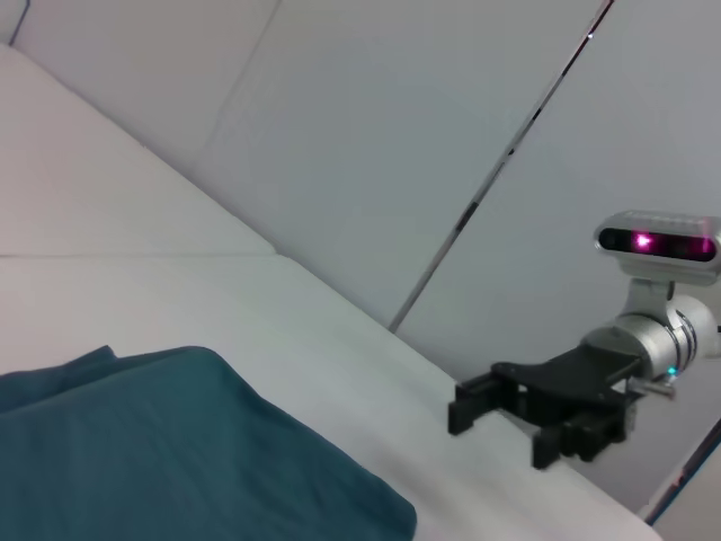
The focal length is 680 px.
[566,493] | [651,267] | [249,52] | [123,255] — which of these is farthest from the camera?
[249,52]

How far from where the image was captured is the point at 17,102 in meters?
0.851

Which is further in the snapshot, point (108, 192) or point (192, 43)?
point (192, 43)

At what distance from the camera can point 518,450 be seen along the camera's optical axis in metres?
0.784

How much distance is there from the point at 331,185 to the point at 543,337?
1.103 ft

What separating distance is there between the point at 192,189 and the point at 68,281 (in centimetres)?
44.4

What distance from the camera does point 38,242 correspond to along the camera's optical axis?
0.567 metres

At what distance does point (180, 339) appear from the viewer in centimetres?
55.8

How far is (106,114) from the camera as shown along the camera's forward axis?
1.040 metres

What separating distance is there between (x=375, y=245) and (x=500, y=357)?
21.6cm

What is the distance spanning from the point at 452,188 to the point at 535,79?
159mm

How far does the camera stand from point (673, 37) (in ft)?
2.488

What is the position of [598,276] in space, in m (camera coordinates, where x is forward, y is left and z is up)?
(0.813, -0.289, -0.002)

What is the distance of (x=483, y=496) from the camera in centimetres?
62.2

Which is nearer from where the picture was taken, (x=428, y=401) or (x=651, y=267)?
(x=651, y=267)

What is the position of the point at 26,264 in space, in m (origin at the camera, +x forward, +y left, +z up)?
(0.526, 0.248, 0.008)

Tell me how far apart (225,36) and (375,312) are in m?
0.431

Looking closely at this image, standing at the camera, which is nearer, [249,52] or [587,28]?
[587,28]

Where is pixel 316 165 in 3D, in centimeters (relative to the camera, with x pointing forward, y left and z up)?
(92.4, 5.0, 14.8)

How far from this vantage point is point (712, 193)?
762 millimetres

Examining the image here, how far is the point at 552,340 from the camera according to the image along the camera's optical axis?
84.0cm

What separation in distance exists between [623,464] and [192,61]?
30.66 inches

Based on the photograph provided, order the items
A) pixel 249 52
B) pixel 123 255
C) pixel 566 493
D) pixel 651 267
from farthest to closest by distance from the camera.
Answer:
pixel 249 52, pixel 566 493, pixel 123 255, pixel 651 267
